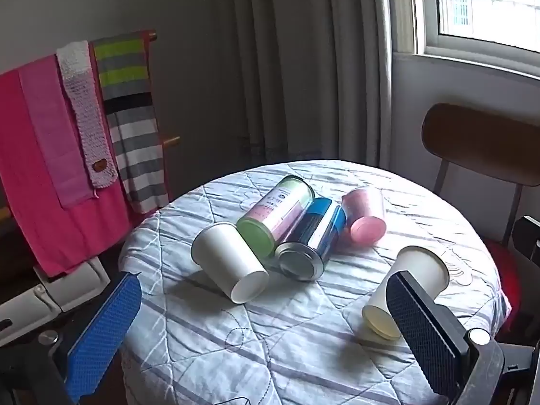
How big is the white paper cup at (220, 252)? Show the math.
True size ≈ 10.5 cm
Endpoints: (204, 228), (252, 298)
Size in the image = sqrt((252 - 204)^2 + (298 - 228)^2) = 85 px
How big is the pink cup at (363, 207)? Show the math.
True size ≈ 8.7 cm
Endpoints: (358, 187), (373, 244)
Size in the image = sqrt((373 - 358)^2 + (244 - 187)^2) = 59 px
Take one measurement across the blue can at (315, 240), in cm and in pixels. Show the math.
True size ≈ 5.7 cm
Endpoints: (292, 229), (332, 249)
Size in the image = sqrt((332 - 292)^2 + (249 - 229)^2) = 45 px
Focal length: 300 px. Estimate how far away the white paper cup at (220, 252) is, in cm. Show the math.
Depth = focal length * true size / size in the image = 300 * 10.5 / 85 = 37.1 cm
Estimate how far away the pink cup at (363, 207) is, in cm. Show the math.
Depth = focal length * true size / size in the image = 300 * 8.7 / 59 = 44.2 cm
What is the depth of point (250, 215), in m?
0.400
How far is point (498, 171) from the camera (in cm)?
68.4
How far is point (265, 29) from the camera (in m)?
1.166
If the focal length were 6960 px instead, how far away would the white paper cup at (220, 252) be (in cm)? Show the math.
Depth = focal length * true size / size in the image = 6960 * 10.5 / 85 = 859.8 cm
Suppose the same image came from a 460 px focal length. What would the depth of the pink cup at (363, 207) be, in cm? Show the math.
Depth = focal length * true size / size in the image = 460 * 8.7 / 59 = 67.8 cm
